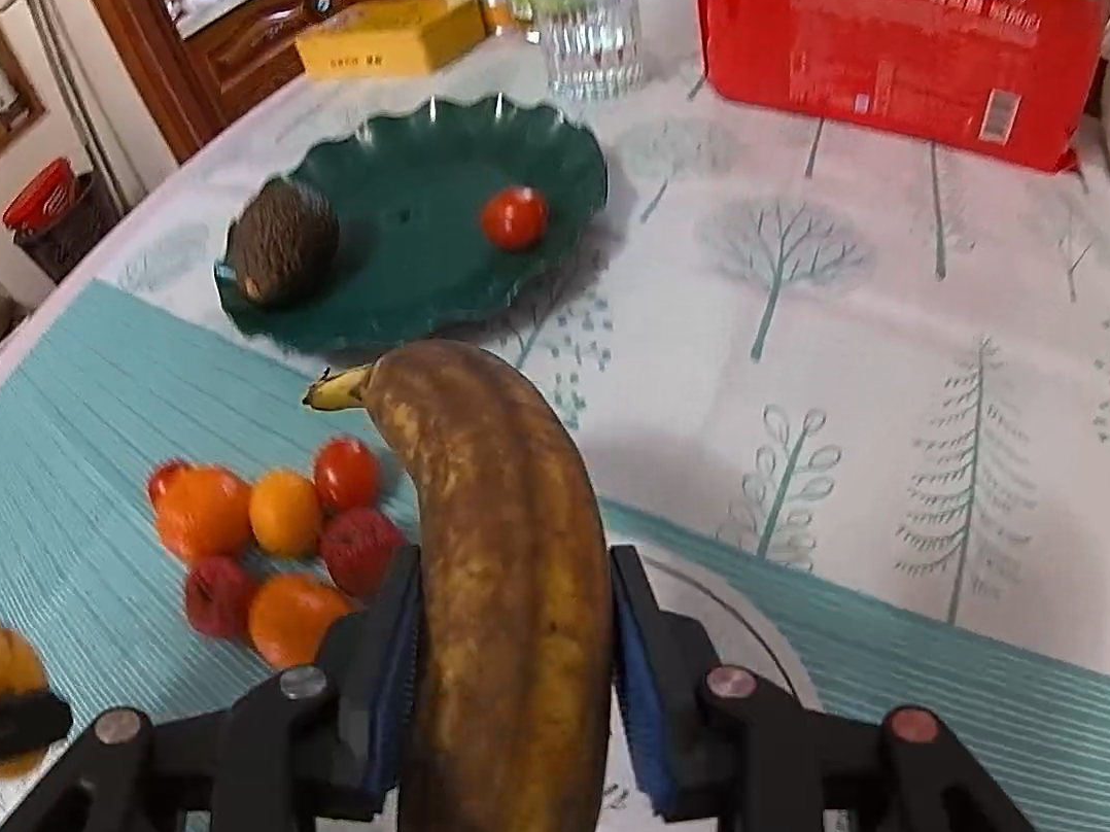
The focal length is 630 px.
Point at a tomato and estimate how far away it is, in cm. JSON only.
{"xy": [514, 220], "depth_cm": 31.4}
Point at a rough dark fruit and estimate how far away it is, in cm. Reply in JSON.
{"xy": [285, 235], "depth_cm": 31.2}
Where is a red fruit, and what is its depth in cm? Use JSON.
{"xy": [216, 588], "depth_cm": 21.7}
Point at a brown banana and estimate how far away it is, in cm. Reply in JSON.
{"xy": [509, 736], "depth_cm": 8.1}
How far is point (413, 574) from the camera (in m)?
0.110
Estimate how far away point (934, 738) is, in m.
0.060
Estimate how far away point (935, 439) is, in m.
0.223
